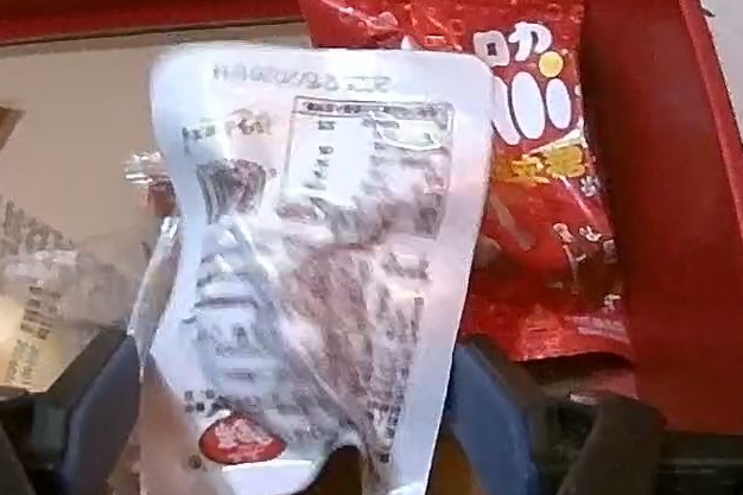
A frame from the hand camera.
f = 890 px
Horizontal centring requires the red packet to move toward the left.
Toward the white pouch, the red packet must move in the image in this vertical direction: down.
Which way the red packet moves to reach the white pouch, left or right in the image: left.
